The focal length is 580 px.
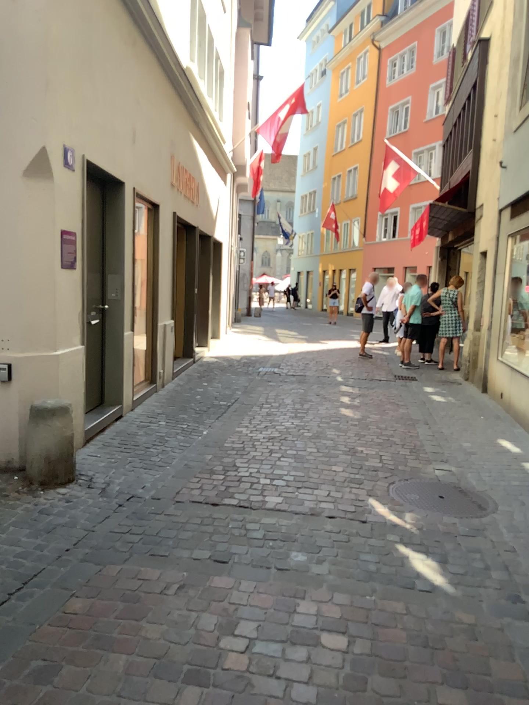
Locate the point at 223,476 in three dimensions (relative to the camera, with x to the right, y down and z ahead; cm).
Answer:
(-31, 91, 424)

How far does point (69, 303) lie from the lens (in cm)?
439

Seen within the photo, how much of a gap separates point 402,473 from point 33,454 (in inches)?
107

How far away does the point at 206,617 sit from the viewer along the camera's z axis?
96.2 inches

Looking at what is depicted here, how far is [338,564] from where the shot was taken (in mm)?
2992

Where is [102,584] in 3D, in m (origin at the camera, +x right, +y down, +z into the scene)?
(-0.76, 1.08, 2.69)

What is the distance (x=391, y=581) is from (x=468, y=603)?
36 cm

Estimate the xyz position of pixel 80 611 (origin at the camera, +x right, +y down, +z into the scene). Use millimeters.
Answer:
(-781, 1098, 2457)

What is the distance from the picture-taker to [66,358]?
436 cm

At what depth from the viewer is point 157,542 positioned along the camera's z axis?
3.16 meters

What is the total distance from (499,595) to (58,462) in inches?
110

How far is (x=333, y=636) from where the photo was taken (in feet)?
7.72

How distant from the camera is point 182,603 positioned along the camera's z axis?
100 inches

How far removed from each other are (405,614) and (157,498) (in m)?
1.81

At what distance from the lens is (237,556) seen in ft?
9.92

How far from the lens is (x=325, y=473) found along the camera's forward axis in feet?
14.5

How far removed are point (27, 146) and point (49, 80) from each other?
46 cm
